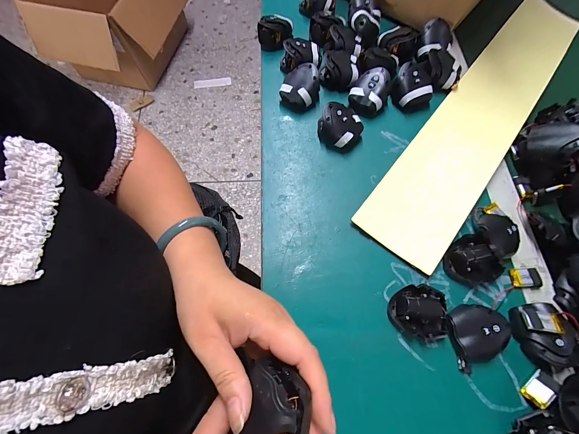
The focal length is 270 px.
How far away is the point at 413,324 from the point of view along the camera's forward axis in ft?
0.928

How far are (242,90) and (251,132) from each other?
287mm

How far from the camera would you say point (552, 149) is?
327mm

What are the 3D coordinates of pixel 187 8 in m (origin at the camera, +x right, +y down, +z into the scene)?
(-0.566, -1.160, 1.496)

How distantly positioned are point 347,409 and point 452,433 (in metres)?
0.100

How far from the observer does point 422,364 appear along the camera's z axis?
0.281m

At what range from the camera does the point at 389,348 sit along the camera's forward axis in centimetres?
28.7

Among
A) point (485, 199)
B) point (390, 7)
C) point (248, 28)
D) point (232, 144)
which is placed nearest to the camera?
point (485, 199)

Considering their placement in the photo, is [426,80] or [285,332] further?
[426,80]

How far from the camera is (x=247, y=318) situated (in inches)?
7.24

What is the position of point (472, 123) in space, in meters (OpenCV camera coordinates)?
(0.268, -0.138, 0.394)

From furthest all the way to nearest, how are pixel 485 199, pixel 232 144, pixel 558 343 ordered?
pixel 232 144 > pixel 485 199 > pixel 558 343

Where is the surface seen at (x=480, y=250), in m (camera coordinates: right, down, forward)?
(0.216, 0.038, 0.304)

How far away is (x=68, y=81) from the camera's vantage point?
24.3 cm

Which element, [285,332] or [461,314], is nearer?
[285,332]

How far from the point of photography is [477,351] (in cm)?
27.4

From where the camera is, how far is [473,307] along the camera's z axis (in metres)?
0.291

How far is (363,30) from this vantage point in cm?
41.9

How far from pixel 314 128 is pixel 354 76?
0.102 meters

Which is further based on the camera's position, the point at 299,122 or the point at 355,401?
the point at 299,122

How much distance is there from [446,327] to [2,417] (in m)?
0.345

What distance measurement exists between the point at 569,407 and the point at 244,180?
1.118 m

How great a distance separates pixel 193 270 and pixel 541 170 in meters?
0.430
